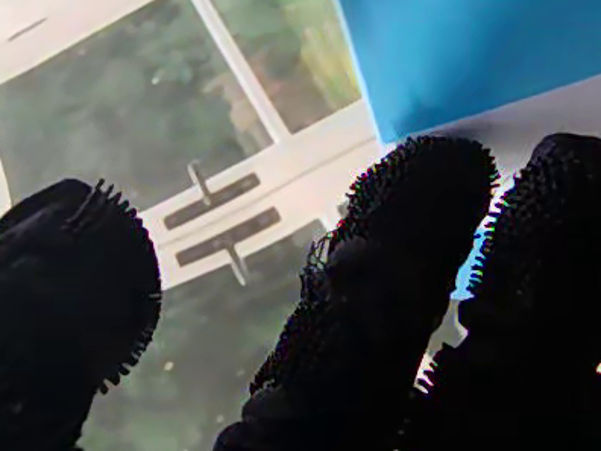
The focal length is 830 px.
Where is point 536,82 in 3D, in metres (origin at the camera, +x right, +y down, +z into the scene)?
(0.042, -0.025, 0.142)

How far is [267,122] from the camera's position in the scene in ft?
1.845

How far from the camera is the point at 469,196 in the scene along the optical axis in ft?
0.374

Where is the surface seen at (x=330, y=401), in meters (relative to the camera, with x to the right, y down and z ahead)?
(0.004, 0.021, 0.103)

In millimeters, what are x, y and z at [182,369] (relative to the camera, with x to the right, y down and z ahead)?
(-64, 79, 474)

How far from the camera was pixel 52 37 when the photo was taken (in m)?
0.663

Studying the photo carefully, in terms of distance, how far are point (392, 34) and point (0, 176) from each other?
506 mm

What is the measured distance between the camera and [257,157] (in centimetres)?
54.7

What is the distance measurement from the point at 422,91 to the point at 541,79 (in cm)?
2.1

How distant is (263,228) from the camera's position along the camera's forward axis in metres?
0.515

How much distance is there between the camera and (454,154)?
11.6cm

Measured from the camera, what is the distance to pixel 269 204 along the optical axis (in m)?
0.525

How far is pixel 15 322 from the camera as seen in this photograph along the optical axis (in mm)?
78

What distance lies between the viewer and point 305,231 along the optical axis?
1.664 ft

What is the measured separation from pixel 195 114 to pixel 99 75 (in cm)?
9.4
